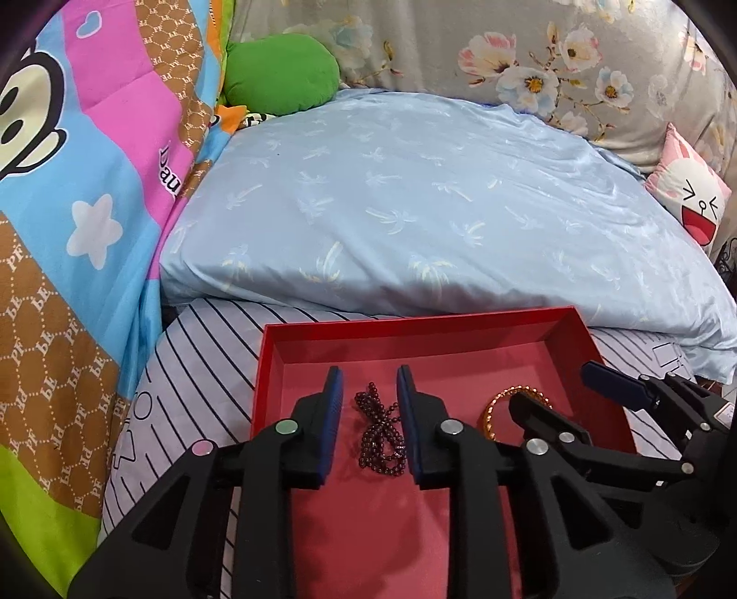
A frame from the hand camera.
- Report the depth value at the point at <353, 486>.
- ~14.9 cm
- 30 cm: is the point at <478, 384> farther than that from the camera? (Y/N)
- N
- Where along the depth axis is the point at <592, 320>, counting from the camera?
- ~21.8 cm
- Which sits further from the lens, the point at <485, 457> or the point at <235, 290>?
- the point at <235, 290>
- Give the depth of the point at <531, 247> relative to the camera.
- ~25.8 cm
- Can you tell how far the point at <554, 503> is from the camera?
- ~4.4 cm
